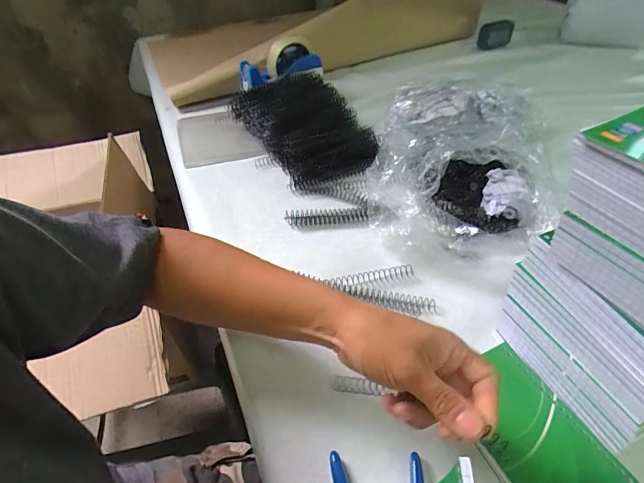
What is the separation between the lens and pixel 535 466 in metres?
0.291

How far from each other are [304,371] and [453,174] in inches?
13.80

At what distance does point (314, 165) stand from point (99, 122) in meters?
0.892

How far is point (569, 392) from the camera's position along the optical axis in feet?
1.041

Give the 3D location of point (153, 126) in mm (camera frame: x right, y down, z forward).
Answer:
(-565, -386, 1295)

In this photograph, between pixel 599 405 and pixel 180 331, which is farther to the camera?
pixel 180 331

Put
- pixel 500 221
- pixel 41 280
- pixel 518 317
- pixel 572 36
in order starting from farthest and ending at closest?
1. pixel 572 36
2. pixel 500 221
3. pixel 518 317
4. pixel 41 280

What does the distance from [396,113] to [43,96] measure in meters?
1.007

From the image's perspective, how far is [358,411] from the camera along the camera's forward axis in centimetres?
33.9

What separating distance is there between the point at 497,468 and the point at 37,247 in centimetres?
35.3

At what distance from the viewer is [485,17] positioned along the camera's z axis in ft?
3.107

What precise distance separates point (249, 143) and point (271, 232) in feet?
0.691

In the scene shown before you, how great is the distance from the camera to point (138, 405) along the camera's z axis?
53.3 centimetres

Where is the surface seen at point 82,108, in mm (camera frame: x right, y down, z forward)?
(-688, -382, 1108)

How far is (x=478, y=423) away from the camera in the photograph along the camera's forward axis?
240mm

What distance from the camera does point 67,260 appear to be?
24.7 cm

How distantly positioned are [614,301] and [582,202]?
0.073 metres

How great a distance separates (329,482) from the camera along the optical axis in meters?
0.297

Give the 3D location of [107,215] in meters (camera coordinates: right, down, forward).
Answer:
(-0.173, -0.021, 0.312)

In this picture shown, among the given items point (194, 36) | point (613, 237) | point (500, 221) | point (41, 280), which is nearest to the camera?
point (41, 280)

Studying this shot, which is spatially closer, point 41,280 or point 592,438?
point 41,280

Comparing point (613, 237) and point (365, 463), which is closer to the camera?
point (613, 237)

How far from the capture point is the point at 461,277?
0.448 m
